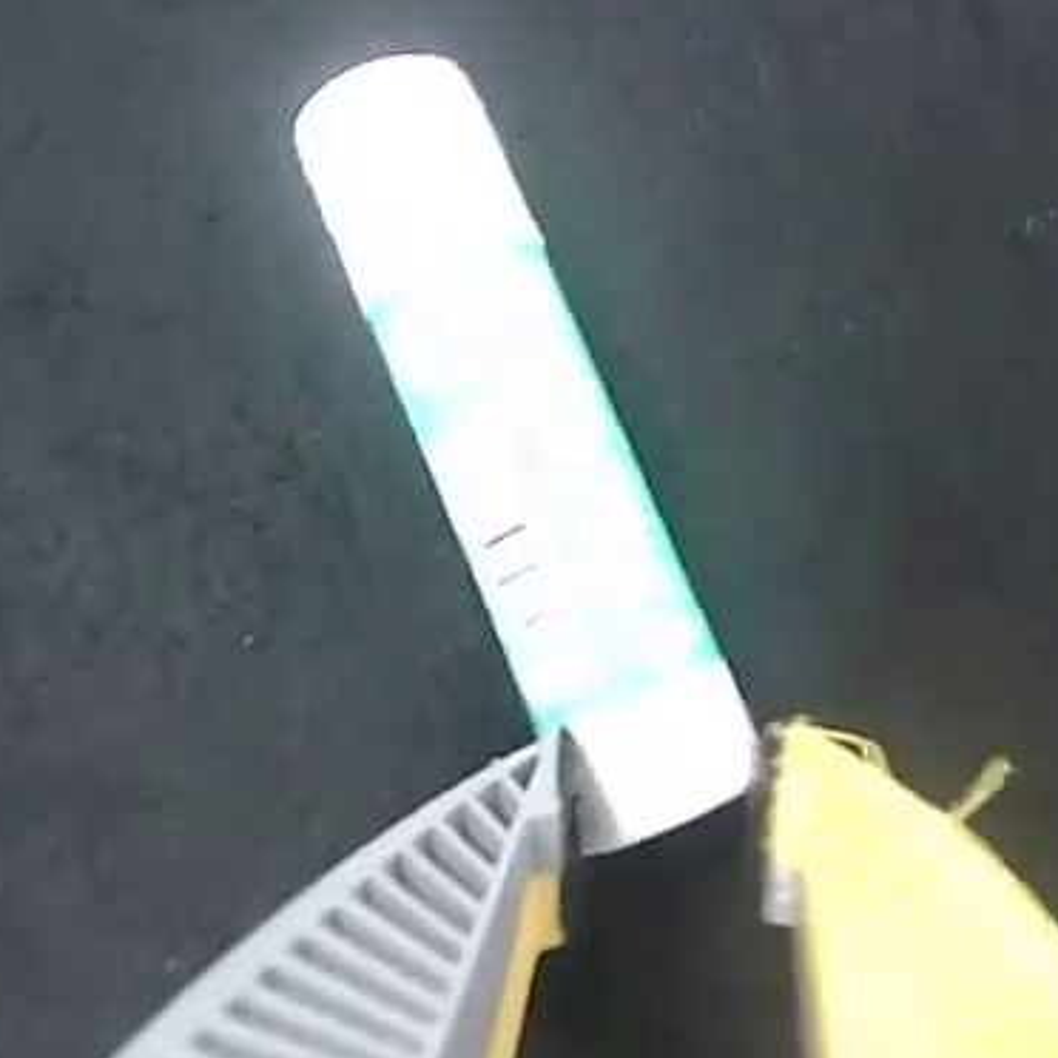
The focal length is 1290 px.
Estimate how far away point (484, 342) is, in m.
0.145
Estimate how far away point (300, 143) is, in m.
0.160
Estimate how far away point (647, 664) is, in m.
0.139
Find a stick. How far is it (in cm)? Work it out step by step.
Pixel: (513, 433)
Edge pixels: (357, 66), (684, 820)
Size in the image = √((684 − 357)² + (820 − 66)²) = 822 px
True size ≈ 9.3 cm
Distance from the camera = focal length × true size ÷ size in the image = 1290 × 9.3 ÷ 822 = 14.6 cm
